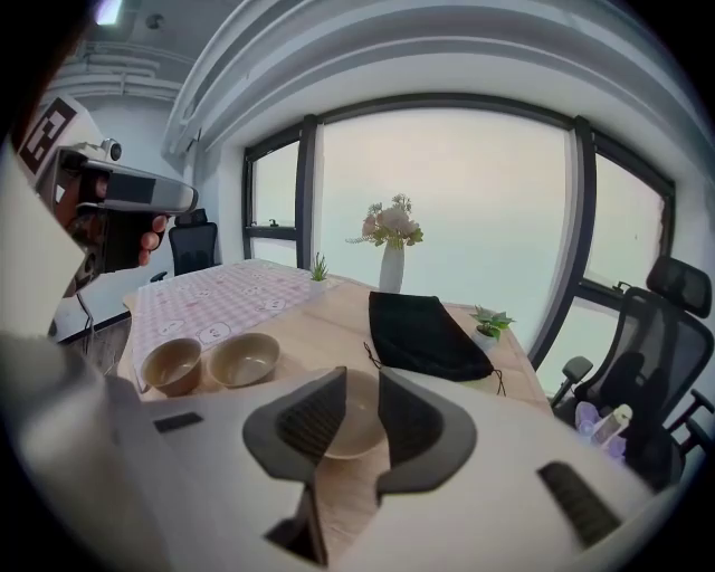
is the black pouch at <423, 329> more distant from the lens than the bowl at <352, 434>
Yep
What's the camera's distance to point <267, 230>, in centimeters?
Around 141.7 centimeters.
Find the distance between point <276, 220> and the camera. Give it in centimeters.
That's 140.1 centimeters.
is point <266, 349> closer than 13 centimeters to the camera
Nope
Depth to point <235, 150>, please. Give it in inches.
Approximately 46.7 inches.
